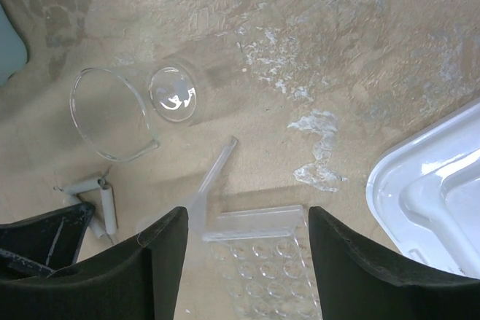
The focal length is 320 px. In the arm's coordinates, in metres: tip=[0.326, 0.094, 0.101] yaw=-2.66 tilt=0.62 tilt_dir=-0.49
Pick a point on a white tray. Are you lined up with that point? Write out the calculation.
White tray: at (460, 189)
Spot straight below the gripper: (296, 155)
Offset right in the picture ≈ 0.102 m
Offset up in the picture ≈ -0.005 m
Picture right, in the arm's axes = (cos(yaw), sin(yaw)) = (cos(-2.66), sin(-2.66)) = (-0.886, -0.463)
Picture up, in the arm's axes = (-sin(yaw), cos(yaw)) = (0.463, -0.886)
Move = offset right · picture right + offset up · picture up = 0.102 · (-0.886, -0.463) + (-0.005) · (0.463, -0.886) = (-0.093, -0.043) m
Goal = tip + move = (0.326, 0.094) + (-0.093, -0.043) = (0.233, 0.051) m
Distance to move = √((-0.093)² + (-0.043)²) = 0.102 m
Lined up (within 0.02 m)? 0.102 ≥ 0.02, so no
